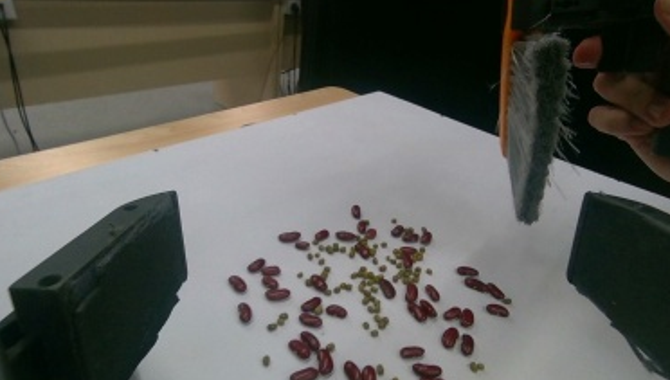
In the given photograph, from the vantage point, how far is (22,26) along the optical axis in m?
1.152

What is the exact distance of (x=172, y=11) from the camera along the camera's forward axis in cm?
142.4

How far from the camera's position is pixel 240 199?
1.172ft

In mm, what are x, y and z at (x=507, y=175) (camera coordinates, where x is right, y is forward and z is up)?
(204, 463, 17)

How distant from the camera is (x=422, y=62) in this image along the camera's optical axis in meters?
1.046

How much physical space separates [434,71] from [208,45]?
0.985m

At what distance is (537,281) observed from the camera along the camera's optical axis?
307mm

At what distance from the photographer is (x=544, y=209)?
40.4 cm

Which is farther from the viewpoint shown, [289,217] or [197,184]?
[197,184]

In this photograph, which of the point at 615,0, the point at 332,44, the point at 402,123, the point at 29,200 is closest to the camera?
the point at 615,0

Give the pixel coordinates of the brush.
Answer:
(528, 125)

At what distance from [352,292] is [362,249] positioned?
0.149 feet

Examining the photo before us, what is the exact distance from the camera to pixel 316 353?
0.229 metres

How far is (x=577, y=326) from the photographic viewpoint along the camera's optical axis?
10.60 inches

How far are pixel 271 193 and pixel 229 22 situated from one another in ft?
4.761

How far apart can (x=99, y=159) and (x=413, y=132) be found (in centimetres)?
39.0

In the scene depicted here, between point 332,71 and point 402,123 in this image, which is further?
point 332,71

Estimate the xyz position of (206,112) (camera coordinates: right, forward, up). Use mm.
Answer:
(-556, 1686, 334)
